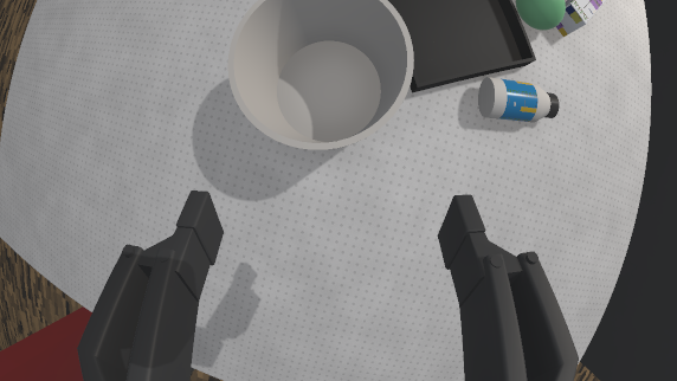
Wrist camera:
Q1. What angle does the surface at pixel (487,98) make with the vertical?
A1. Approx. 0°

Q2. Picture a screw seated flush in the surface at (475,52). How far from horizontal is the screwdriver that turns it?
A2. Approx. 90°

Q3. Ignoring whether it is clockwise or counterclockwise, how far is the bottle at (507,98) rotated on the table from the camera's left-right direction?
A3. Approx. 2°

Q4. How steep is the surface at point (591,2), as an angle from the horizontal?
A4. Approx. 0°

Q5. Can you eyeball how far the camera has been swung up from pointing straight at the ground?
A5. Approx. 6°

